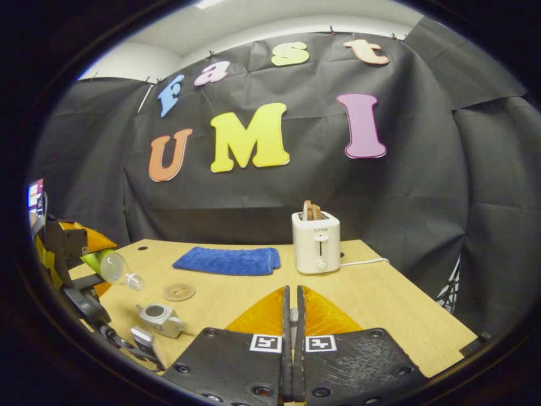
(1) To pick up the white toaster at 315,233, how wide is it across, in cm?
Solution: That'd be about 11.8 centimetres.
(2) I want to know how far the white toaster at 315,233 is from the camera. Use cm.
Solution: Estimated at 45.2 centimetres.
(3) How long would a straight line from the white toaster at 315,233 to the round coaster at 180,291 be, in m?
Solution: It's about 0.393 metres.
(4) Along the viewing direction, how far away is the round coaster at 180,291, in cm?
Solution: Looks like 38.5 centimetres.
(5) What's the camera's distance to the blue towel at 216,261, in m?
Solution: Looks like 0.576 metres.
